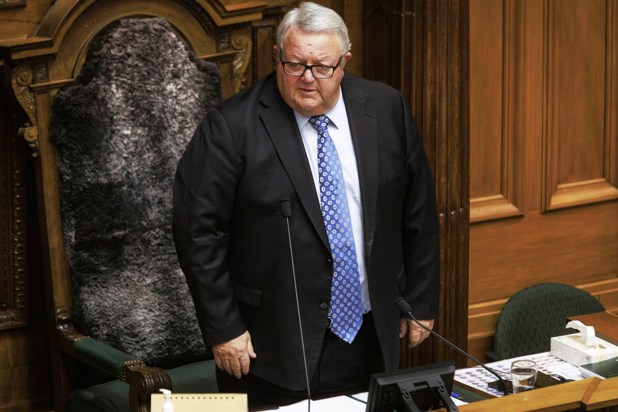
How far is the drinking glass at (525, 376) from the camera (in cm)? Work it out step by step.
Endpoints: (523, 359), (523, 391)
Real span ≈ 6.8 cm
Span in pixels = 391 − 359 = 32 px
Focal length ≈ 5370 px
Distance from the camera = focal length × real span / span in pixels = 5370 × 6.8 / 32 = 1141.1 cm
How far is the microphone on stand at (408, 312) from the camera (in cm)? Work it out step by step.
Endpoints: (395, 301), (507, 389)
Real span ≈ 30.8 cm
Span in pixels = √((507 − 395)² + (389 − 301)²) = 142 px
Distance from the camera = focal length × real span / span in pixels = 5370 × 30.8 / 142 = 1164.8 cm
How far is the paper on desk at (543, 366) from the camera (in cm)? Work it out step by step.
Endpoints: (454, 379), (584, 377)
Real span ≈ 28.4 cm
Span in pixels = √((584 − 454)² + (379 − 377)²) = 130 px
Distance from the camera = focal length × real span / span in pixels = 5370 × 28.4 / 130 = 1173.1 cm
